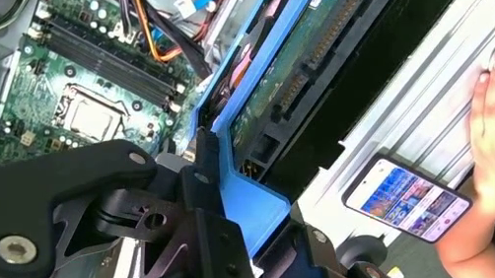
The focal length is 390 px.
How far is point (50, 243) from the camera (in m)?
0.071
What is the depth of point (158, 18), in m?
0.325
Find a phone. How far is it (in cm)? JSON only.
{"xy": [388, 192], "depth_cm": 48.8}
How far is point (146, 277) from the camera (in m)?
0.107
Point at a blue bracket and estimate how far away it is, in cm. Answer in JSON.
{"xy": [258, 209], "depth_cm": 12.9}
